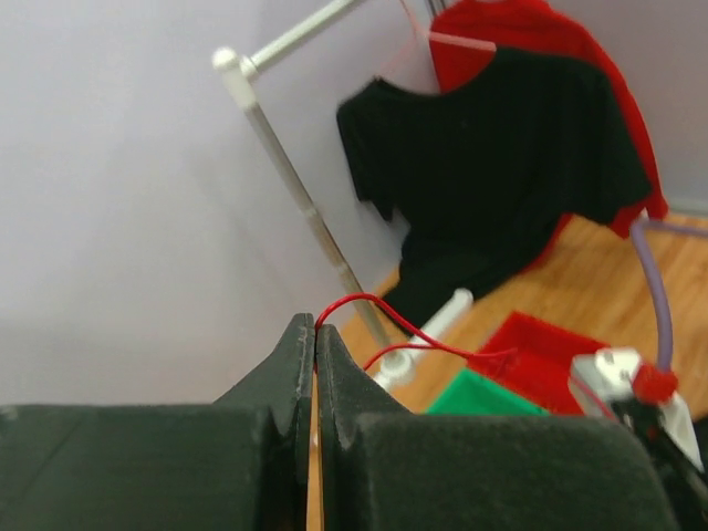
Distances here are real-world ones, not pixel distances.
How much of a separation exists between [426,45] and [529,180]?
1.236 ft

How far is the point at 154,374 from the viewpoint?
2.422 feet

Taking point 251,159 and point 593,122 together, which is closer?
point 593,122

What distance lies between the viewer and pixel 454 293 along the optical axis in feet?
2.893

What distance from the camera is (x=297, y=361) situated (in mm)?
104

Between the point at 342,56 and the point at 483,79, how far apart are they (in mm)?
281

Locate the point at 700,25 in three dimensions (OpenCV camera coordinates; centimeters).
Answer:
(48.5, -33.6, 70.5)

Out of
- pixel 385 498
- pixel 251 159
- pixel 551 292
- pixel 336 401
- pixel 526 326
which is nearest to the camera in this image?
pixel 385 498

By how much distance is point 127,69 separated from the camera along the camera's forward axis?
24.35 inches

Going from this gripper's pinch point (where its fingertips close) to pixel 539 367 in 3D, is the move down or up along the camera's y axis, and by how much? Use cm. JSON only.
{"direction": "down", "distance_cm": 13.3}

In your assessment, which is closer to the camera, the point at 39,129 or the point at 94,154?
the point at 39,129

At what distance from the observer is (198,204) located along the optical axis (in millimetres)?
725

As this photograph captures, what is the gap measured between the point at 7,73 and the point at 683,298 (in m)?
0.947

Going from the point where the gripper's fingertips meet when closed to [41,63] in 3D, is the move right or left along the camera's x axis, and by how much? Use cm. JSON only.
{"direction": "left", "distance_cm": 37.0}

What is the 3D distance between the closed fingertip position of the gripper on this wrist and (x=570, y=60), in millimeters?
582

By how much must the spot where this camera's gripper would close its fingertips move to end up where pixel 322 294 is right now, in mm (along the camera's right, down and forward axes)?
(-51, 37, 782)

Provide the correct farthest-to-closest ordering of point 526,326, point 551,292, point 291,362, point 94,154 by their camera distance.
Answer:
point 551,292 → point 526,326 → point 94,154 → point 291,362

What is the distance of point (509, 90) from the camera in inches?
25.77

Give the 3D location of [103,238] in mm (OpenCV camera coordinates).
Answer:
(-352, -38, 644)

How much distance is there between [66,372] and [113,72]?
0.422m

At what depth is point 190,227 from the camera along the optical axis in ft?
2.381

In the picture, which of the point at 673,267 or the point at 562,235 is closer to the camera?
the point at 673,267

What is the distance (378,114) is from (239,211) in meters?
0.275

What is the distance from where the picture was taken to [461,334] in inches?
32.95

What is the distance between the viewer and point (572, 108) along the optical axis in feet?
2.044

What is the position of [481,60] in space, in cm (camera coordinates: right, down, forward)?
(20.9, -33.8, 80.6)

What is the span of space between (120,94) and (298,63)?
0.946 feet
